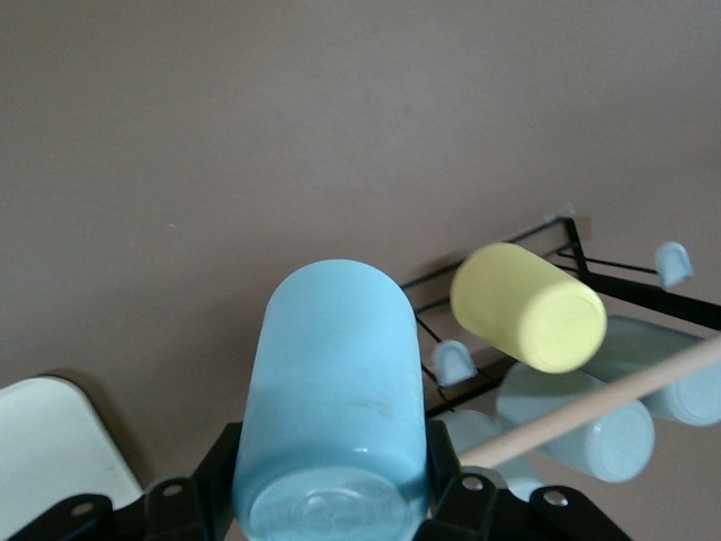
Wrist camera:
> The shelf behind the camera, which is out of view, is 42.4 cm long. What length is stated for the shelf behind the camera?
42.4 cm.
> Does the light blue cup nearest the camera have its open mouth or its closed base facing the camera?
Its closed base.
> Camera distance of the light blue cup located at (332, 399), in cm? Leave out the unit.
12.4
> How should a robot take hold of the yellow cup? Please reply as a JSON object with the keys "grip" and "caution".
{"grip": "Hold it gently by its sides with even pressure.", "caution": "Avoid knocking the rack and the neighbouring items while lifting it away."}
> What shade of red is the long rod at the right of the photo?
It is not red; it is pale beige.
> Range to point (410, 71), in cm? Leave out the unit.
36.7
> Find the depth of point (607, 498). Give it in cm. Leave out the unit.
48.7
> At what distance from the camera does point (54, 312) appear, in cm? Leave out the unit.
35.1
